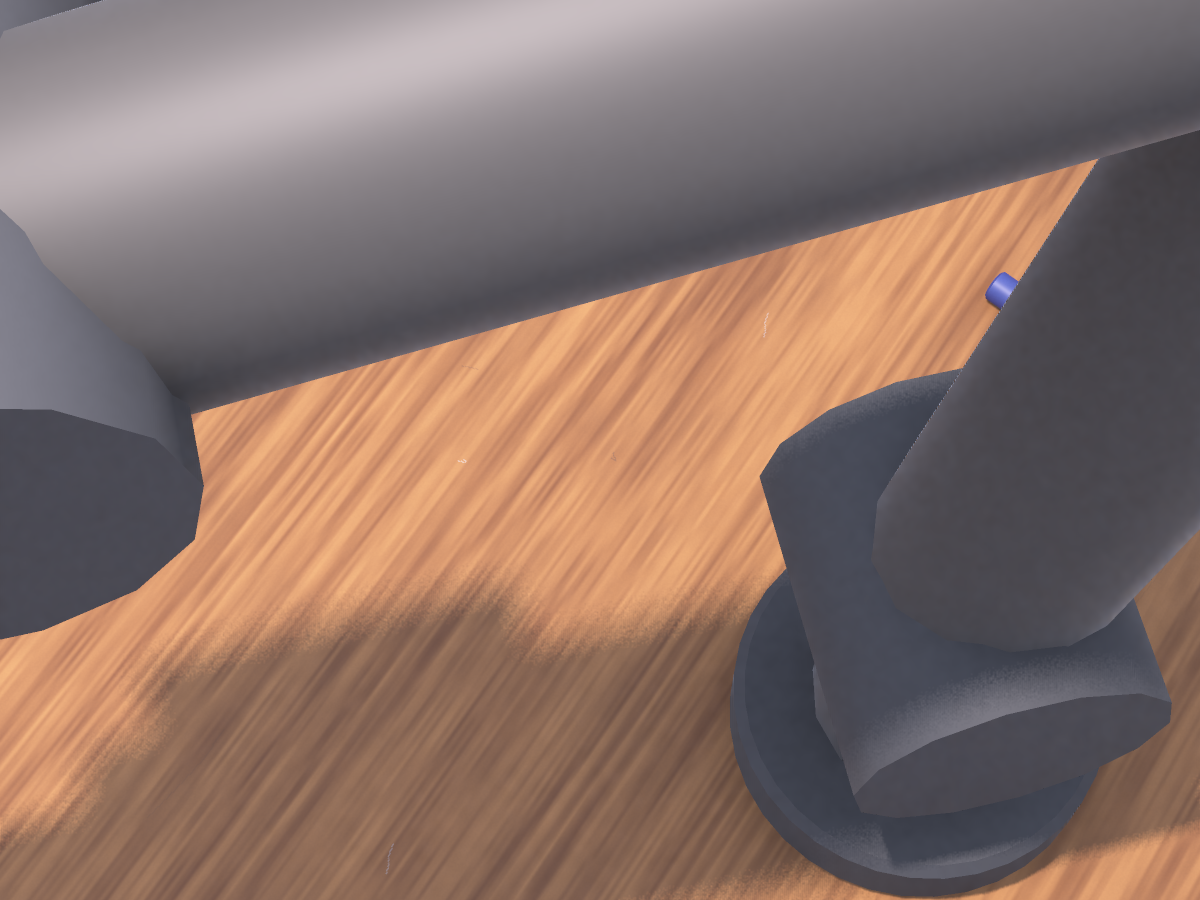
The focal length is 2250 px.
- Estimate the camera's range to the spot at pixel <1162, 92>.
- 16.3 in
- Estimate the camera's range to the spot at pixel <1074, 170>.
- 39.2 in
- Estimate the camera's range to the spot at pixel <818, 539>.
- 29.4 in
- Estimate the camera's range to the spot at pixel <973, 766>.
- 29.1 in
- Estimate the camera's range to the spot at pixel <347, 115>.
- 16.0 in
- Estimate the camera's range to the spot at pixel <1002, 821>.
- 32.8 in
